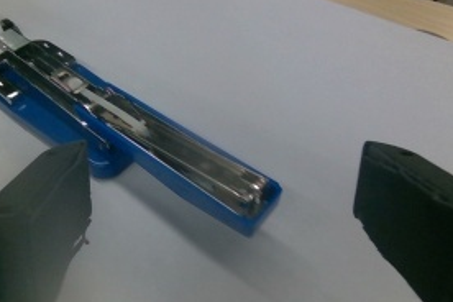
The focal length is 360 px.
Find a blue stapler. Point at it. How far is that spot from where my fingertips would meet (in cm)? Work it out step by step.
Where the fingertips would meet: at (218, 158), depth: about 11.2 cm
Blue stapler: at (68, 105), depth: about 20.3 cm
Ahead = object depth - fingertip depth = 20.3 - 11.2 = 9.1 cm
Right of the fingertips: about -7.8 cm
Down from the fingertips: about -2.4 cm
Straight-line distance = sqrt(ahead^2 + right^2 + down^2) = sqrt(9.1^2 + (-7.8)^2 + (-2.4)^2) = 12.2 cm
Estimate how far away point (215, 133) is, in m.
0.215
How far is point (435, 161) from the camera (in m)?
0.196
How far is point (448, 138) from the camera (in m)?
0.207
